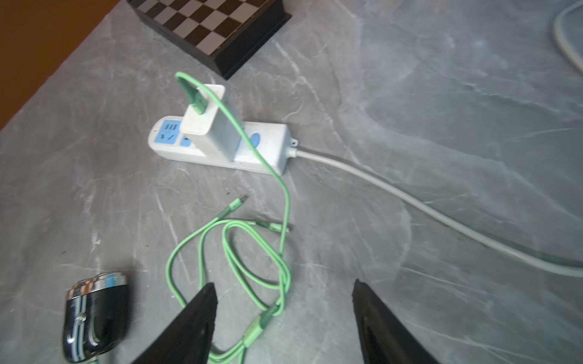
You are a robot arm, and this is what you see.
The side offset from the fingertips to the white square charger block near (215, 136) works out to seven centimetres to the left.
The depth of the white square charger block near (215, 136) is nineteen centimetres.
